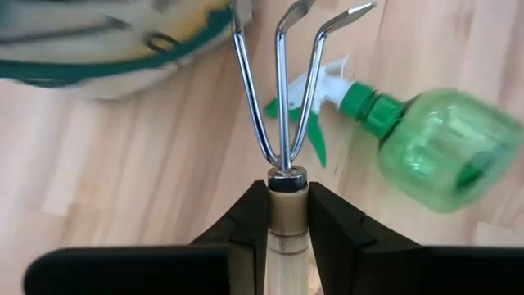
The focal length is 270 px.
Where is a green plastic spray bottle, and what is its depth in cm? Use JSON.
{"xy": [448, 138], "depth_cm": 18.6}
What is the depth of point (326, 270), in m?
0.079
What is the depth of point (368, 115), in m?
0.216
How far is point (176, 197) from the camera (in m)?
0.233
